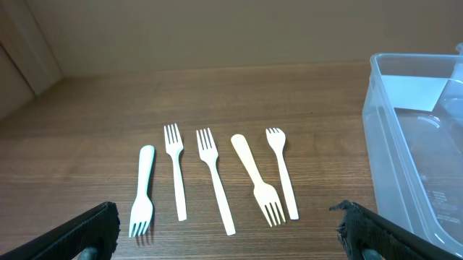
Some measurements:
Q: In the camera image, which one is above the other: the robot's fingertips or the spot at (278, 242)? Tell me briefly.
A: The robot's fingertips appear above the spot at (278, 242) in the camera image.
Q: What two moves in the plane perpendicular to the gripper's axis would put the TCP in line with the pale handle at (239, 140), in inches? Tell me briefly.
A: You'd move 0.4 in right and 4.1 in down.
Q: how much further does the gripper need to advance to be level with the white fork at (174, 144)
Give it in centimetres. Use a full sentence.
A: Along where the gripper points, the separation between its tips and the white fork at (174, 144) is 25.6 cm.
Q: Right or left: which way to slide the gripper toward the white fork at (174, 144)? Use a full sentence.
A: In this image, the white fork at (174, 144) sits on the gripper's left.
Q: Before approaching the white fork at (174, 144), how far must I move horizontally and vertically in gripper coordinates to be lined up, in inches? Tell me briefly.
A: You'd move 3.6 in left and 4.5 in down.
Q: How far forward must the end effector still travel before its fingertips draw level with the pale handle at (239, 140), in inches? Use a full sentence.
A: The forward offset of the pale handle at (239, 140) from the gripper's fingertips along the gripper's axis is 10.0 in.
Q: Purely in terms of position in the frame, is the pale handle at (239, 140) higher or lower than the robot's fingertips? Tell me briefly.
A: In the frame, the pale handle at (239, 140) appears higher than the robot's fingertips.
